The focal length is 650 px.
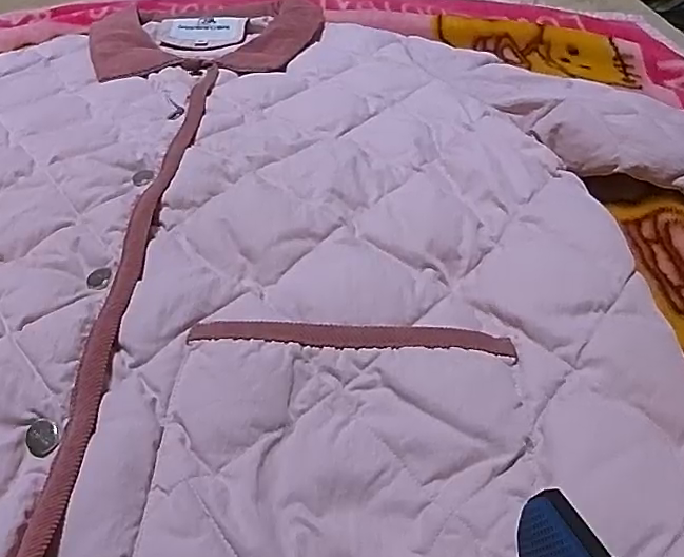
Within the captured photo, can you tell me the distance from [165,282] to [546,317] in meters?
0.174

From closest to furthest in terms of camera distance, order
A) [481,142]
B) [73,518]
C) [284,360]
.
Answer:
[73,518]
[284,360]
[481,142]

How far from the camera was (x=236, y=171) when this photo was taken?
37.3 cm

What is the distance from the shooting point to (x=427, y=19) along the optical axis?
676mm

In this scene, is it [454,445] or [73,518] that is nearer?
[73,518]

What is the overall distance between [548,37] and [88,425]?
0.636 meters

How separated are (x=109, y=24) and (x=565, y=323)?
1.720 ft

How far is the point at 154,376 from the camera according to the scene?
250mm

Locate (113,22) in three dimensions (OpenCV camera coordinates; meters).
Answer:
(-0.222, -0.261, 0.585)

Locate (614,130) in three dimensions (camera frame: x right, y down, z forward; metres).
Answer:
(0.188, -0.102, 0.408)

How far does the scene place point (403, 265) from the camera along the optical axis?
31.0 centimetres

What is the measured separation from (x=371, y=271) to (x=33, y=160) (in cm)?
24.4

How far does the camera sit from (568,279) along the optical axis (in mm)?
297

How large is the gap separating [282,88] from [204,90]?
0.061m

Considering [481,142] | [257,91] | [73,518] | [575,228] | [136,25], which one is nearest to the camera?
[73,518]

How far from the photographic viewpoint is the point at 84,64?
1.761ft

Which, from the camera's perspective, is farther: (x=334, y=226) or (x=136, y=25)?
(x=136, y=25)

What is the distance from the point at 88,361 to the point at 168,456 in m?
0.059

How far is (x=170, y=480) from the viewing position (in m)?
0.215

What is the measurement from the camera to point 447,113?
0.436m

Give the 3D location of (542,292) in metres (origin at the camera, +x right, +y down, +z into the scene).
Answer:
(0.094, 0.006, 0.292)

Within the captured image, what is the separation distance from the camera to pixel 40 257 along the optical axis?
306 millimetres

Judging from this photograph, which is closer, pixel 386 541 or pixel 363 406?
pixel 386 541
